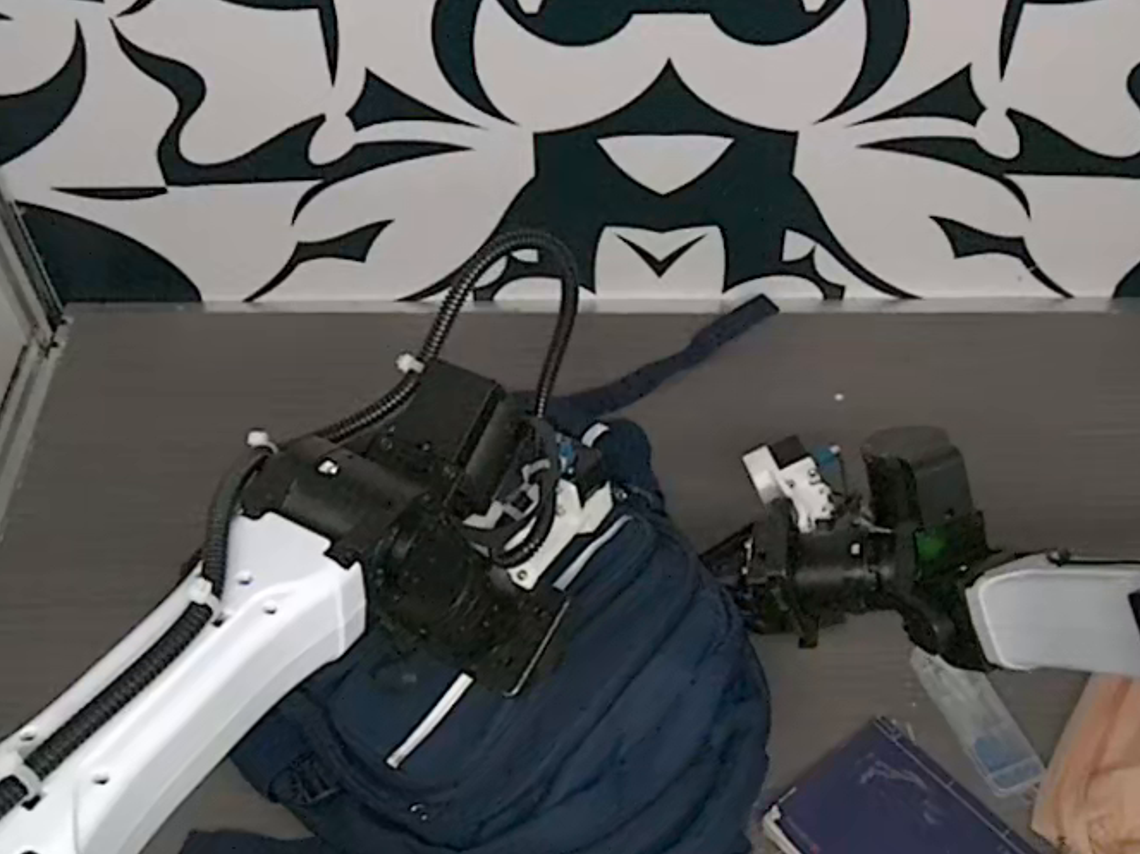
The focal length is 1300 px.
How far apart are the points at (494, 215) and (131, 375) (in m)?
0.373
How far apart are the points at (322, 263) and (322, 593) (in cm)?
76.3
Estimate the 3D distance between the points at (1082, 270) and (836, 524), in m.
0.498
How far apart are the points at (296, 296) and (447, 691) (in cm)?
56.6
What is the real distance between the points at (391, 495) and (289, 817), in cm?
39.5
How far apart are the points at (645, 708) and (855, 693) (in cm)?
24.3
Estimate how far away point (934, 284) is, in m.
1.279
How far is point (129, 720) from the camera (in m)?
0.478
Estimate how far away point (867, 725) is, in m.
0.962
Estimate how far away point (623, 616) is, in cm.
82.5
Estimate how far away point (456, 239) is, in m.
1.233
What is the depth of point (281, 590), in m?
0.535
